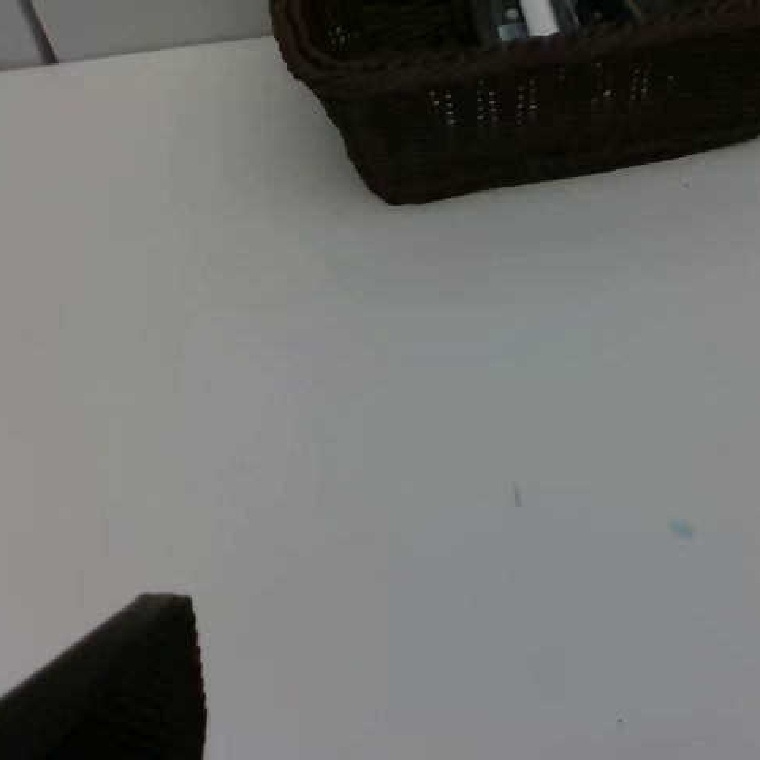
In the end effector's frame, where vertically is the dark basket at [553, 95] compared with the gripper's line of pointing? Up 0.8 inches.
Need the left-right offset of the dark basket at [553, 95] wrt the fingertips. Right 1.1 inches.
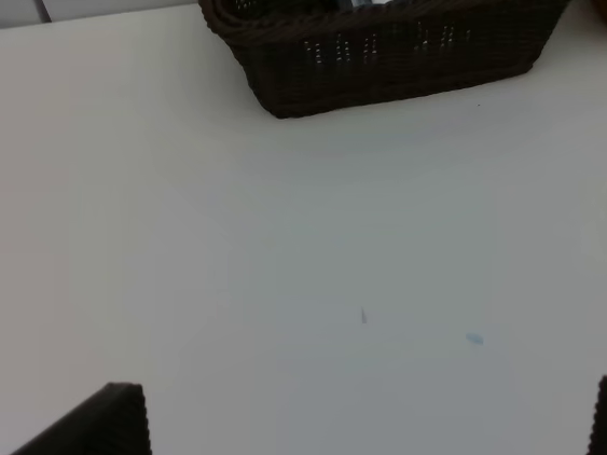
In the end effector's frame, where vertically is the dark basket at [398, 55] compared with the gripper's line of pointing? Up 0.4 inches.
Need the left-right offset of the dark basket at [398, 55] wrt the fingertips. Right 1.4 inches.
